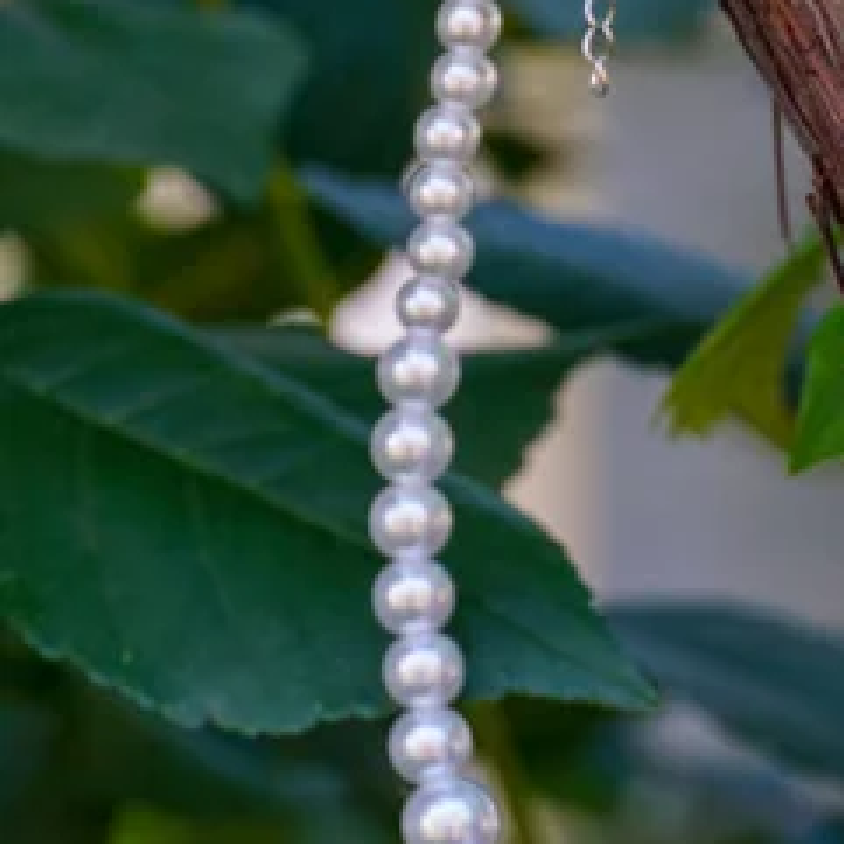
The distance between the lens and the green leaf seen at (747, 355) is 0.526 m.
